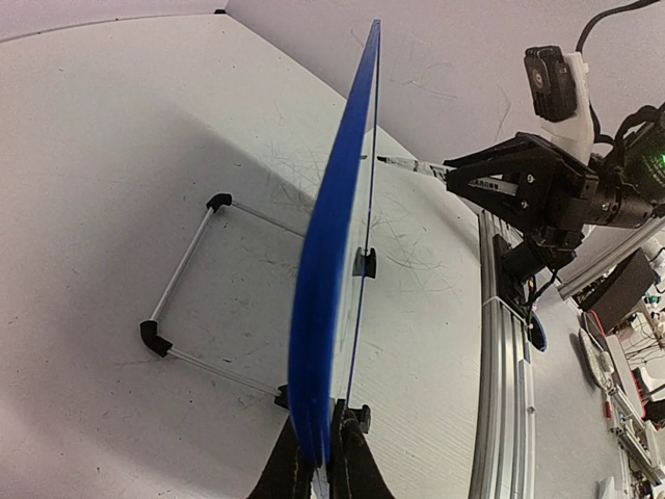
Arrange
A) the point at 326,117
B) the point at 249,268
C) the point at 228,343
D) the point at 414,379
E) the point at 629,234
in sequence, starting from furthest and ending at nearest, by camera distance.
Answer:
the point at 629,234
the point at 326,117
the point at 414,379
the point at 249,268
the point at 228,343

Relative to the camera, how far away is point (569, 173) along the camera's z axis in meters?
0.212

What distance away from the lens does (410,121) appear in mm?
680

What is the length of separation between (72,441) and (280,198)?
290mm

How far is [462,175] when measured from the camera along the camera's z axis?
246mm

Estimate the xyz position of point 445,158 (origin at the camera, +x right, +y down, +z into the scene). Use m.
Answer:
(0.253, -0.175, 0.693)

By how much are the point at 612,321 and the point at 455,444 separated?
1249mm

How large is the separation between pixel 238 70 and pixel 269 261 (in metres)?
0.358

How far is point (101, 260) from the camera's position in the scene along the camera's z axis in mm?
214

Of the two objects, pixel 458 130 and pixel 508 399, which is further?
pixel 458 130

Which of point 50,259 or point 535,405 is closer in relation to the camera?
point 50,259

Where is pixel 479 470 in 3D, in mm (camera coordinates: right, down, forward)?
(155, 225, 278)

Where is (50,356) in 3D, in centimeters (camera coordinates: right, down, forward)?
(-16.1, 6.7, 15.8)

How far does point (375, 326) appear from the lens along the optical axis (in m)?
0.329

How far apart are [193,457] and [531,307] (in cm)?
55.1

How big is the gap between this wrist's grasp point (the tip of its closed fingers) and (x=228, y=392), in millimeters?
143

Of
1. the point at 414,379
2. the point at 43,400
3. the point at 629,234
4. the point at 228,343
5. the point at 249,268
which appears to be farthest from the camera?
the point at 629,234

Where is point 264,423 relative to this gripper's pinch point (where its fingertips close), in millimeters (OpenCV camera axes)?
(-40, 69, 120)

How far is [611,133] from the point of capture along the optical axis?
1.727 ft

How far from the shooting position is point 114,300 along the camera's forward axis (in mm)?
205

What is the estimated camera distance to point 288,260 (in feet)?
1.046

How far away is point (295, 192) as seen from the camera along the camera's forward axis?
0.386m

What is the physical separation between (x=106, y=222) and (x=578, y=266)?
2.988ft

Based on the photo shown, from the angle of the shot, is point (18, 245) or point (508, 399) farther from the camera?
point (508, 399)

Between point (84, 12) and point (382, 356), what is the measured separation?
0.615m

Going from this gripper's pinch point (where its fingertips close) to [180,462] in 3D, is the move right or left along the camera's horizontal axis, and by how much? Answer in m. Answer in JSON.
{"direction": "left", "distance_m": 0.084}

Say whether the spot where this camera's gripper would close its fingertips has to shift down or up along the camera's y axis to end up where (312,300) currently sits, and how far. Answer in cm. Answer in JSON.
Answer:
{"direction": "up", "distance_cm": 4.4}
